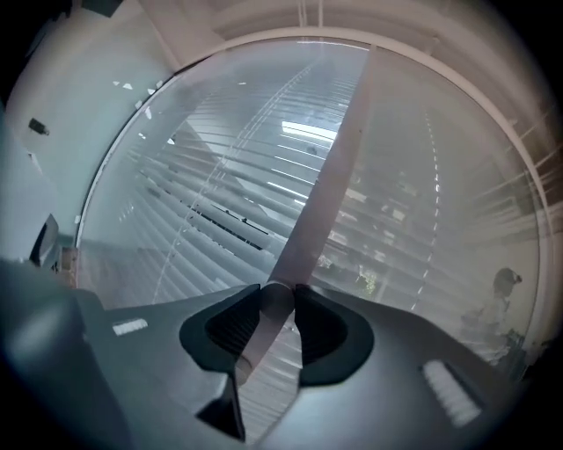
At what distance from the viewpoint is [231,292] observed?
0.079m

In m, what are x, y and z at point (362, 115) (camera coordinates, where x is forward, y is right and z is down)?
(0.134, 0.114, -0.140)

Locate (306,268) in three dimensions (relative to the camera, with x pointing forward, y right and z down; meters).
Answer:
(0.100, 0.022, 0.039)

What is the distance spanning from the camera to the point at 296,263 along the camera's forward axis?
0.103 metres

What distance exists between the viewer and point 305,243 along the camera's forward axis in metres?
0.106

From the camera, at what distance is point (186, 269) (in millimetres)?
157

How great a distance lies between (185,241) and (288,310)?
16.7 cm

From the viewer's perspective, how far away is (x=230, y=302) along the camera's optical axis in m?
0.065

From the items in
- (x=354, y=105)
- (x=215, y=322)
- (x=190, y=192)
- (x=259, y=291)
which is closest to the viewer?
(x=215, y=322)

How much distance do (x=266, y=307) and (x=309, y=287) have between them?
0.132 ft

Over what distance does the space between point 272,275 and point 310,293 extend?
0.116ft

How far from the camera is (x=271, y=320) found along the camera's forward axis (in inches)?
3.90

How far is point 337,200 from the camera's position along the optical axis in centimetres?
10.9

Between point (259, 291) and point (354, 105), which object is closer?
point (259, 291)

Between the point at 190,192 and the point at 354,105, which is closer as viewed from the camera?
the point at 354,105

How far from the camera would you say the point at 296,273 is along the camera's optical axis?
100mm

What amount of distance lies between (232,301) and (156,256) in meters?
0.217
